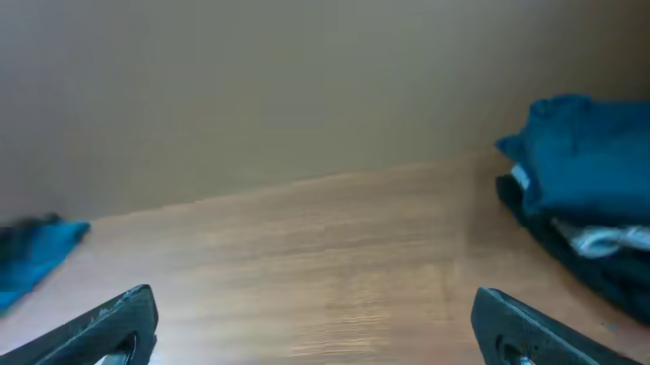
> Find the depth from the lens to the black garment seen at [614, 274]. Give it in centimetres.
The camera is 26.6 cm from the black garment seen at [614, 274].
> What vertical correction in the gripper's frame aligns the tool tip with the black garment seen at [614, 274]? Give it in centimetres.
For the arm to point straight at the black garment seen at [614, 274], its up/down shift in gripper coordinates is 10.8 cm down.
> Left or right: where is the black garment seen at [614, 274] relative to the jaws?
Right, that's it.
